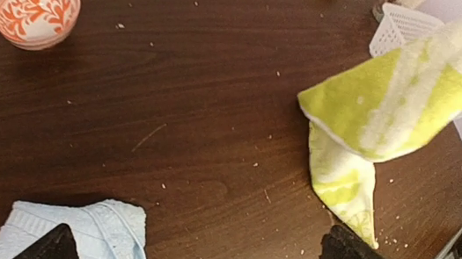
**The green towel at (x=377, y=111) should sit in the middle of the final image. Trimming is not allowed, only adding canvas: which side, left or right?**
Right

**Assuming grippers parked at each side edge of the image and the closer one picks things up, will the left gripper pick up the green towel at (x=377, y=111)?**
No

